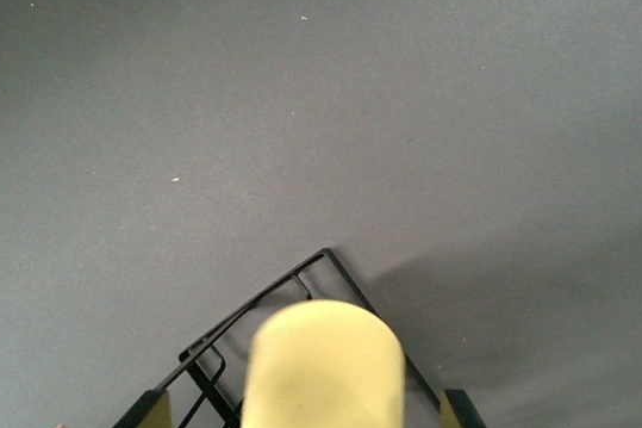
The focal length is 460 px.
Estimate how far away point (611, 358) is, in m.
0.276
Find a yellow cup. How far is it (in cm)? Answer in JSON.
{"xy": [317, 420], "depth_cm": 16.4}
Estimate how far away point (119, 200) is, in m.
0.318
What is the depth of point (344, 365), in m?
0.185
